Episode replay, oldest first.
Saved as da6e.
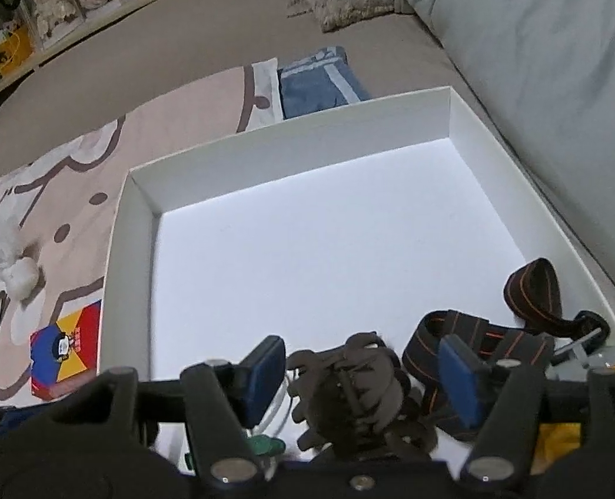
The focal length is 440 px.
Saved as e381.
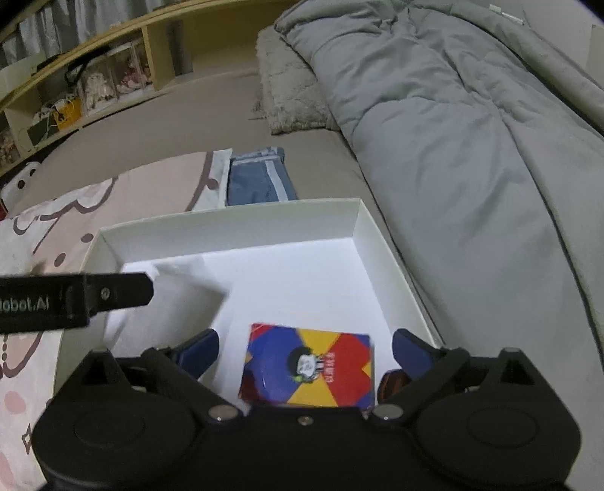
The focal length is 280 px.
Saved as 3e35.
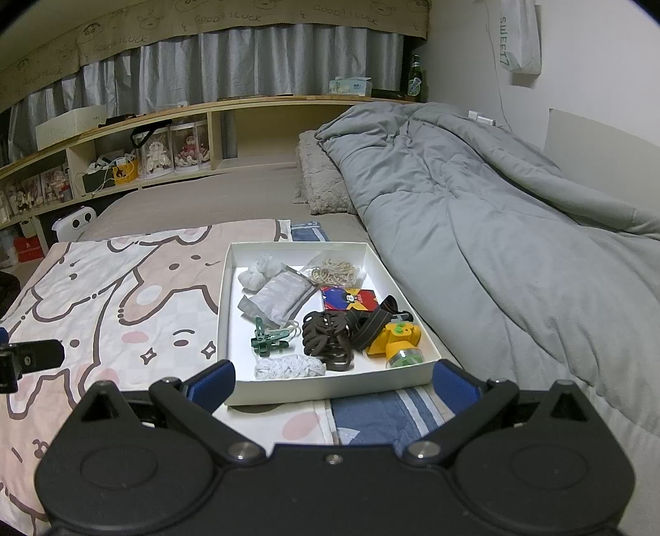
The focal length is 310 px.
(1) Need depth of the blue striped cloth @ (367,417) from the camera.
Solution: ~32.6 cm
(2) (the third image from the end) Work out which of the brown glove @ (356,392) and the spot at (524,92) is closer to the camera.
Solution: The brown glove @ (356,392)
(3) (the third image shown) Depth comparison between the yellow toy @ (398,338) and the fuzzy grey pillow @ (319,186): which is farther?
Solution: The fuzzy grey pillow
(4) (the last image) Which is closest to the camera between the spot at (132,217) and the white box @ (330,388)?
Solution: The white box @ (330,388)
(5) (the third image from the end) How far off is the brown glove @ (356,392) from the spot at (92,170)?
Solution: ~41.1 cm
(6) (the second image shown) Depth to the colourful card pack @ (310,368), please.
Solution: ~17.9 cm
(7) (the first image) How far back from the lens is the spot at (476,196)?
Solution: ~30.1 cm
